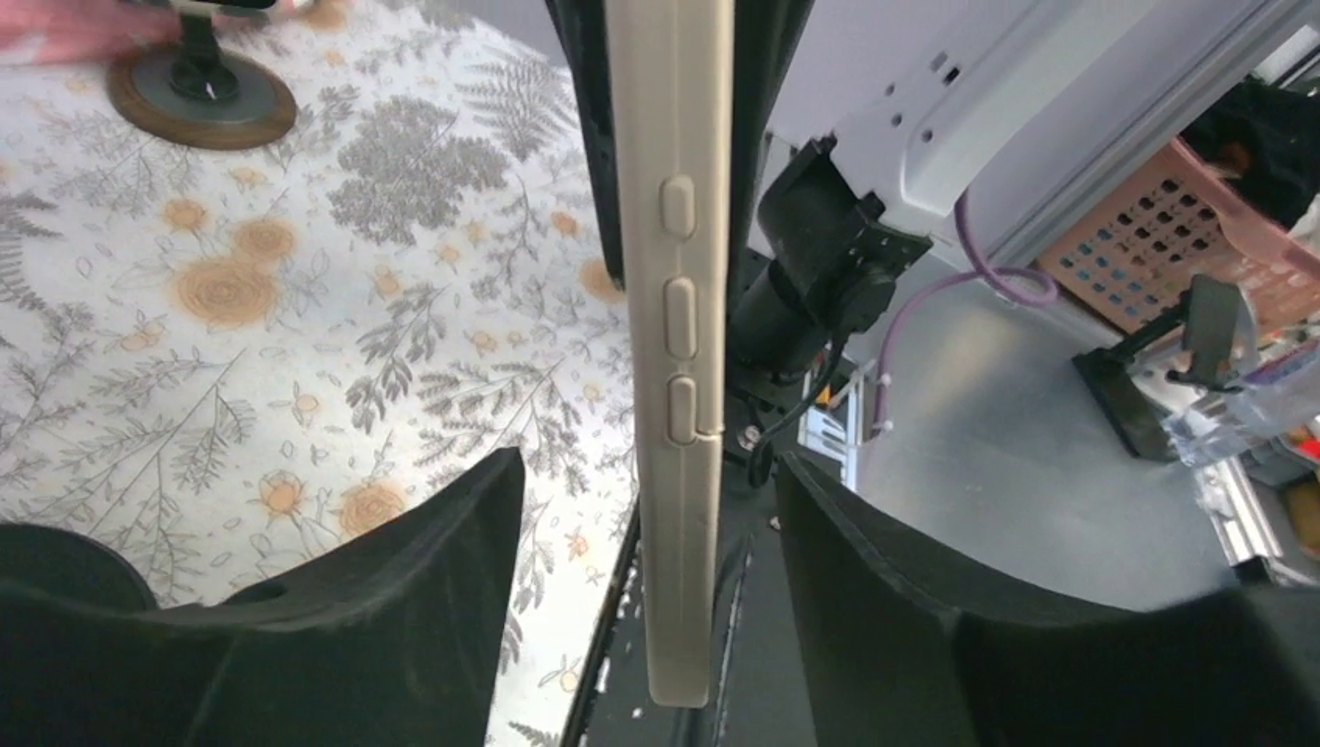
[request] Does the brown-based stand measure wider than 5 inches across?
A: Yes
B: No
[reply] B: No
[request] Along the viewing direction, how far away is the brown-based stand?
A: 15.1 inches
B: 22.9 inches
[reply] A: 15.1 inches
